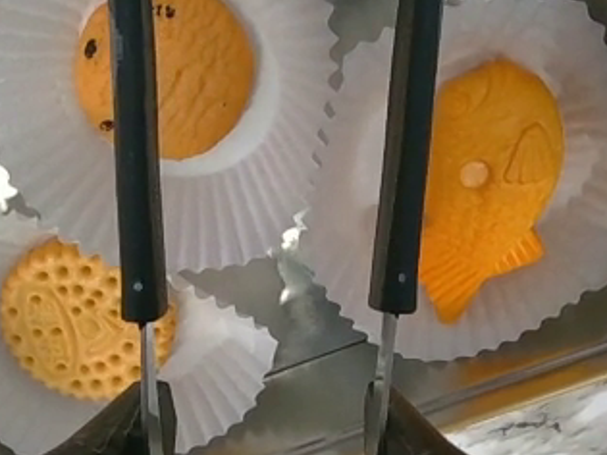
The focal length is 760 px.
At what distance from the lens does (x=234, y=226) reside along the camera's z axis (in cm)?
19.0

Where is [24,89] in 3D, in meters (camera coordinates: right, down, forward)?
(-0.064, -0.031, 0.175)

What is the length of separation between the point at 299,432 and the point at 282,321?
3.5 centimetres

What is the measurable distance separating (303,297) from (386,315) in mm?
79

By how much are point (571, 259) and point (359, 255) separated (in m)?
0.05

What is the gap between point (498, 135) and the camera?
7.01 inches

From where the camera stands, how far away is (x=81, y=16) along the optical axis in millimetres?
181

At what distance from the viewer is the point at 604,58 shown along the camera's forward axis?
0.17m

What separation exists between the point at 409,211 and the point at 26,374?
13.6 centimetres

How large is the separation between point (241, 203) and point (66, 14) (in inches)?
2.33

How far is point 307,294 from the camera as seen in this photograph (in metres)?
0.22

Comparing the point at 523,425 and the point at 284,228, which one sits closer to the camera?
the point at 284,228

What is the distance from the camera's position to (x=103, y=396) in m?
0.21

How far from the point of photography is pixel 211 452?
0.20 meters

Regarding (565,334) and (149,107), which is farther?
(565,334)

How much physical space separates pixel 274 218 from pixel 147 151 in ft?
0.22

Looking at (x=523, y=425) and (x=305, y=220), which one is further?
(x=523, y=425)

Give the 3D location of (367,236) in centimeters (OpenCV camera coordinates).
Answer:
(1.6, 0.2, 19.6)

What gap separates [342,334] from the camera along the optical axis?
0.22 m

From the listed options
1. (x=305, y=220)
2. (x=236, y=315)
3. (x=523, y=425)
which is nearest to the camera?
(x=305, y=220)

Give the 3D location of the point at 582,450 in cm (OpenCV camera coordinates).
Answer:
(9.3, 7.4, 24.4)

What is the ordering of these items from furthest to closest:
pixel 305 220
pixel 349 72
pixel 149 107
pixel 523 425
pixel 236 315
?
pixel 523 425 > pixel 236 315 > pixel 305 220 > pixel 349 72 > pixel 149 107

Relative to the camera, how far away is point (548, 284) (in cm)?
18.6
